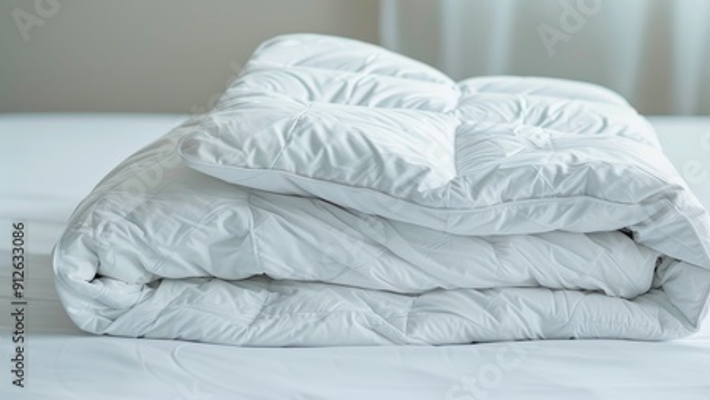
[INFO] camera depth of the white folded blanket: 4.8 feet
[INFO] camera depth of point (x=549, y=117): 5.7 feet
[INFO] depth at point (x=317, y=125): 4.9 feet
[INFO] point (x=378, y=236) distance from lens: 4.9 feet
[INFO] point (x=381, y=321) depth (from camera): 4.8 feet
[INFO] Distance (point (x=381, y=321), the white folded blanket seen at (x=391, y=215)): 0.3 feet
